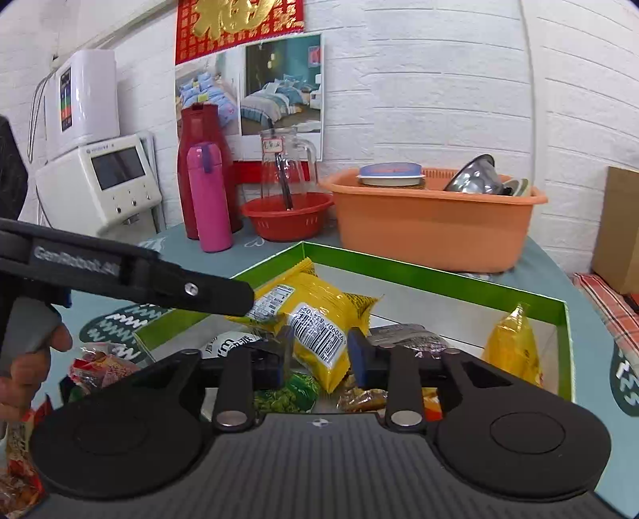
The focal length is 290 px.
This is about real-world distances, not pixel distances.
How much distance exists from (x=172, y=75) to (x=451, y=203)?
745mm

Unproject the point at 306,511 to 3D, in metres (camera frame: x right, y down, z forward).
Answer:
(-0.002, 0.037, 0.032)

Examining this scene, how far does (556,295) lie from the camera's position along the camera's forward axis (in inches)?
11.78

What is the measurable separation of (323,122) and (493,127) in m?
0.346

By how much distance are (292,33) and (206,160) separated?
0.338 metres

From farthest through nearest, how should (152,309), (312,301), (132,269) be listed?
1. (152,309)
2. (312,301)
3. (132,269)

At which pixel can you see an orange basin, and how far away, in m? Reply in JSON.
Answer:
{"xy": [435, 224], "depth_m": 0.345}

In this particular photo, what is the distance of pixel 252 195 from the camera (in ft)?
2.185

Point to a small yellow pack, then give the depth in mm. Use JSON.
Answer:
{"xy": [513, 347], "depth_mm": 167}

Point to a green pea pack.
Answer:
(288, 395)

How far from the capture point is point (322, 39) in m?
0.479

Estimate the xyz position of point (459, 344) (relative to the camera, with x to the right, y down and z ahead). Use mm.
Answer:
(127, 79, 248)

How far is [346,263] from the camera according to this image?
12.01 inches

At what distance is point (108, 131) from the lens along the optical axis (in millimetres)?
604

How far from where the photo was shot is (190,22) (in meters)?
0.530

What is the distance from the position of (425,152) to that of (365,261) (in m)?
0.374

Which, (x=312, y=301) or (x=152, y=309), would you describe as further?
(x=152, y=309)

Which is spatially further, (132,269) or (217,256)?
(217,256)

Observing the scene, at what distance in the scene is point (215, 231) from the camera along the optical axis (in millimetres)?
510

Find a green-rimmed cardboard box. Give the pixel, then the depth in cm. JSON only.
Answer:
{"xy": [439, 280], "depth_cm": 24.8}

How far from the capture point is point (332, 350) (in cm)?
19.0

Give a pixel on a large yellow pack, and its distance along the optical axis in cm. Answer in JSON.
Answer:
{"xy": [316, 311], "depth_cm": 19.8}
